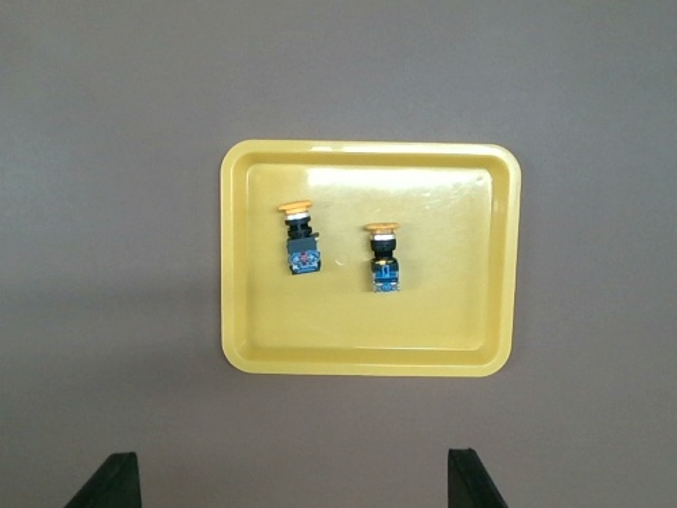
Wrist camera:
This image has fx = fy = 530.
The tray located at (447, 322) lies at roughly 62.8 centimeters from the camera.
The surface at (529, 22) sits 59.7 centimeters from the camera.
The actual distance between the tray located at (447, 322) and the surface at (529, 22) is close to 35.4 centimeters.
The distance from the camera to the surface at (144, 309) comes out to 62.1 centimeters.
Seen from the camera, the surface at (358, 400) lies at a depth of 63.3 centimeters.
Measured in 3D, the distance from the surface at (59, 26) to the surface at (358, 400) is 55.5 centimeters.
